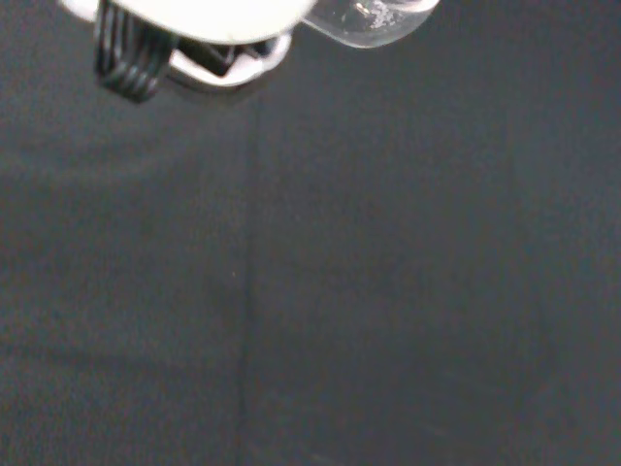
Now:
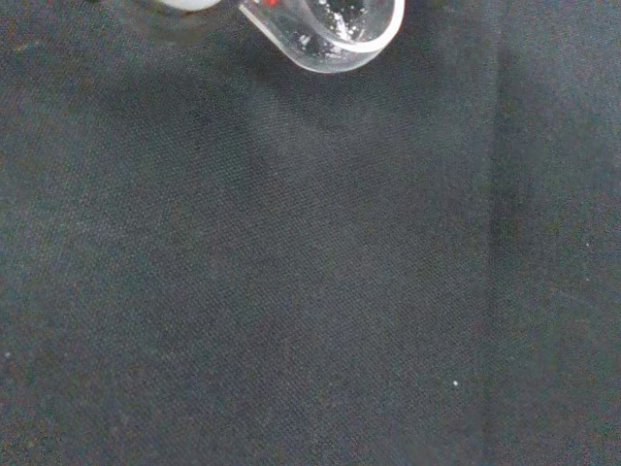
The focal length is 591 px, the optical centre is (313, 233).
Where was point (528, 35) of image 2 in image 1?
[274, 122]
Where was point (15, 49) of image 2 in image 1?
[34, 141]
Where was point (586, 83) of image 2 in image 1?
[303, 144]
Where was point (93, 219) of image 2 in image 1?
[75, 209]
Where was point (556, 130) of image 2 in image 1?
[287, 166]
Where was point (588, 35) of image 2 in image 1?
[305, 121]
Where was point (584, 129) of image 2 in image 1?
[301, 165]
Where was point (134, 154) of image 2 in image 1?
[89, 182]
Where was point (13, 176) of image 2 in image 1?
[40, 192]
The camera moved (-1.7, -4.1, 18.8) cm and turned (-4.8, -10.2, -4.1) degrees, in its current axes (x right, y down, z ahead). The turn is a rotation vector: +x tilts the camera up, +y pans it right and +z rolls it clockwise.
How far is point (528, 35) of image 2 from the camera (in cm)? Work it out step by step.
In image 1: (274, 122)
Lens distortion: small
With the camera's turn undone = (274, 122) rotated by (4.8, 10.2, 4.1) degrees = (390, 70)
Parallax in x = 390 - 528 = -138 px
Pixels from centre = 390 - 313 = 77 px
Depth = (focal length × move right - pixels from centre × move ahead) / parallax = (591 × (-1.7) - 77 × 18.8) / (-138) = (-1004.7 - 1447.6) / (-138) = -2452.3 / (-138) = 17.8 cm
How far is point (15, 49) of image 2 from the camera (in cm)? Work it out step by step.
In image 1: (34, 141)
Lens distortion: small
With the camera's turn undone = (34, 141) rotated by (4.8, 10.2, 4.1) degrees = (159, 82)
Parallax in x = 159 - 15 = 144 px
Pixels from centre = 159 - 313 = -154 px
Depth = (focal length × move right - pixels from centre × move ahead) / parallax = (591 × (-1.7) - (-154) × 18.8) / 144 = (-1004.7 - (-2895.2)) / 144 = 1890.5 / 144 = 13.1 cm
